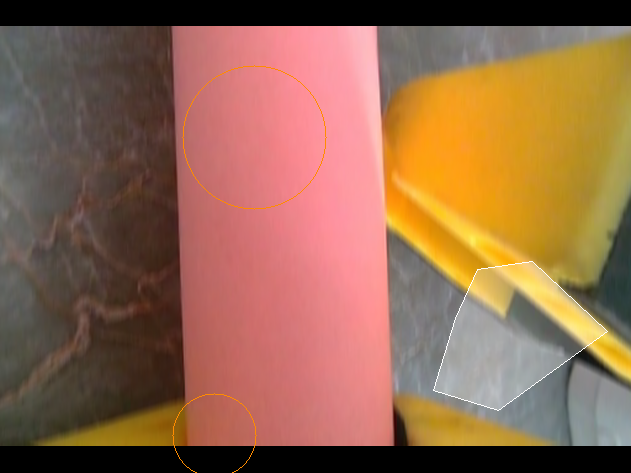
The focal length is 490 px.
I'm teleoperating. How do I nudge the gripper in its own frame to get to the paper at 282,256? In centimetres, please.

Left 0 cm / up 4 cm / back 1 cm.

